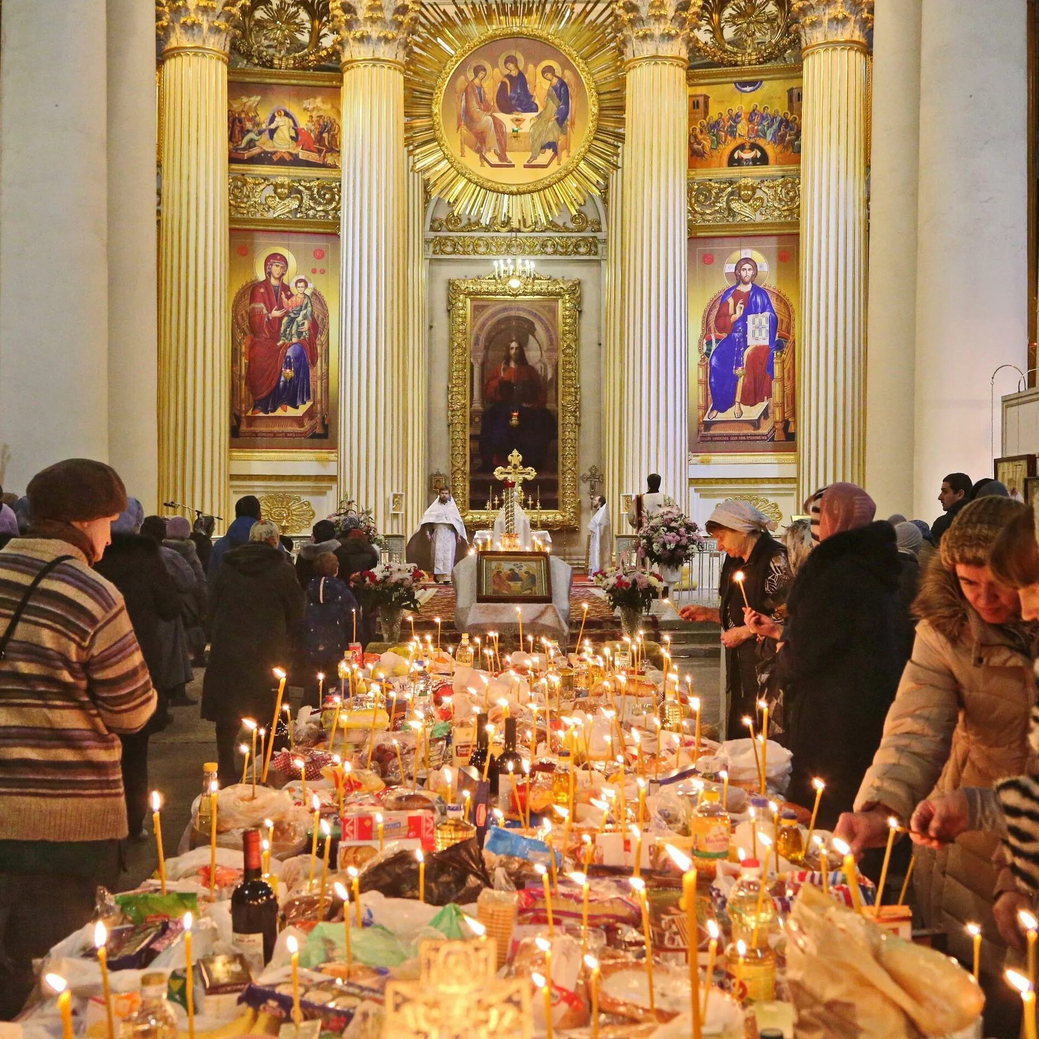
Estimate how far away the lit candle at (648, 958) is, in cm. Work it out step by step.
Edge pixels: (634, 876), (655, 1019)
Physical span ≈ 24.7 cm
Span in the image = √((655 - 634)² + (1019 - 876)²) = 145 px
Focal length ≈ 1300 px
Depth = focal length × physical span / span in the image = 1300 × 24.7 / 145 = 221.4 cm
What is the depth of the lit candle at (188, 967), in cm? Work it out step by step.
Edge pixels: (187, 912), (190, 1038)
Physical span ≈ 20.9 cm
Span in the image = √((190 - 187)² + (1038 - 912)²) = 126 px
Depth = focal length × physical span / span in the image = 1300 × 20.9 / 126 = 215.6 cm
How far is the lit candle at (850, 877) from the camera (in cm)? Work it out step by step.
Edge pixels: (839, 837), (862, 911)
Physical span ≈ 15.9 cm
Span in the image = √((862 - 839)² + (911 - 837)²) = 77 px
Depth = focal length × physical span / span in the image = 1300 × 15.9 / 77 = 268.4 cm
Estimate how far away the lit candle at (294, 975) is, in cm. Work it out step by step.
Edge pixels: (291, 935), (298, 1026)
Physical span ≈ 15.4 cm
Span in the image = √((298 - 291)² + (1026 - 935)²) = 91 px
Depth = focal length × physical span / span in the image = 1300 × 15.4 / 91 = 220.0 cm
